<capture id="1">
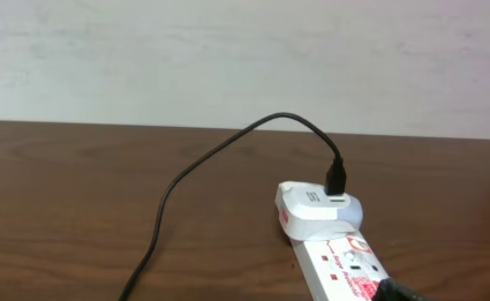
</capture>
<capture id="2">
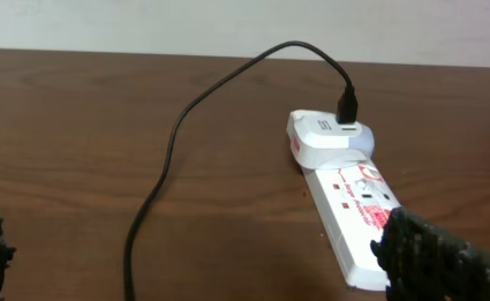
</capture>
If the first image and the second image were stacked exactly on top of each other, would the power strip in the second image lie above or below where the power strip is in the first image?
Above
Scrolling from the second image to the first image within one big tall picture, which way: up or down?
Up
